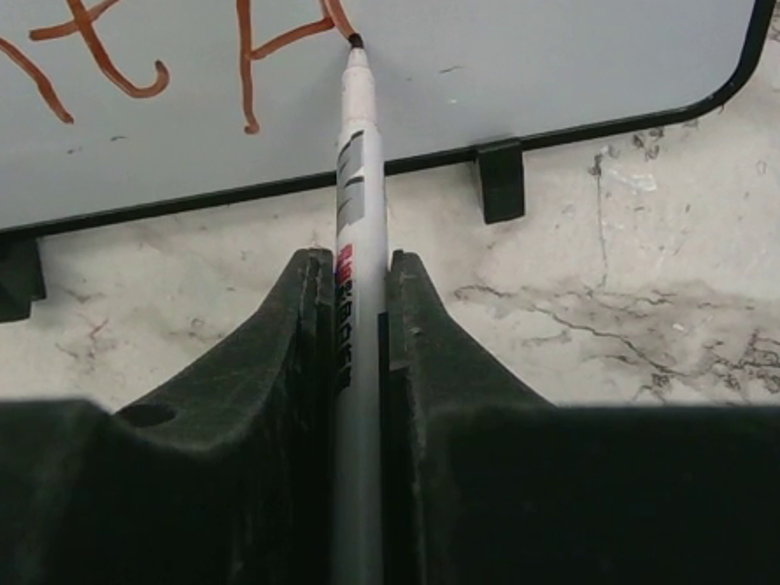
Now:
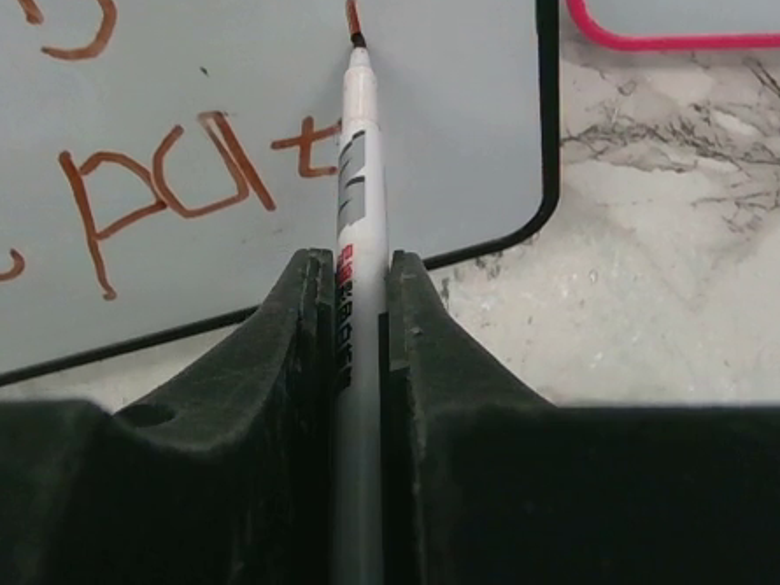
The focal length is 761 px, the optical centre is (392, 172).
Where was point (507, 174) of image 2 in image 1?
[709, 29]
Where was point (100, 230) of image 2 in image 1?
[257, 47]
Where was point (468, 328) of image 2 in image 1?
[620, 210]
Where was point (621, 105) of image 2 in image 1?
out of view
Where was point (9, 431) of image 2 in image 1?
on the gripper
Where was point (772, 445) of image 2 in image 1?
on the gripper
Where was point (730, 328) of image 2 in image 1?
out of view
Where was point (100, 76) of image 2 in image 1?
out of view
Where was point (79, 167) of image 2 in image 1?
out of view
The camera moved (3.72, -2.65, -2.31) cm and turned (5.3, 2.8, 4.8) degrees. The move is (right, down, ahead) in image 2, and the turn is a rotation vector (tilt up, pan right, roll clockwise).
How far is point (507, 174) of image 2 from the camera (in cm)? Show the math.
Same point in image 1: (709, 29)
Lens distortion: small
With the camera's turn undone = (709, 29) rotated by (-5.3, -2.8, -4.8) degrees = (652, 79)
Parallax in x = 652 − 507 = 145 px
Pixels from centre = 652 − 392 = 260 px
Depth = (focal length × move right − pixels from centre × move ahead) / parallax = (761 × 3.72 − 260 × (-2.31)) / 145 = (2830.92 − (-600.6)) / 145 = 3431.52 / 145 = 23.7 cm
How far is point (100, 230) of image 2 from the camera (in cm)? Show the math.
Same point in image 1: (257, 47)
Lens distortion: small
With the camera's turn undone = (257, 47) rotated by (-5.3, -2.8, -4.8) degrees = (213, 131)
Parallax in x = 213 − 100 = 113 px
Pixels from centre = 213 − 392 = -179 px
Depth = (focal length × move right − pixels from centre × move ahead) / parallax = (761 × 3.72 − (-179) × (-2.31)) / 113 = (2830.92 − 413.49) / 113 = 2417.43 / 113 = 21.4 cm
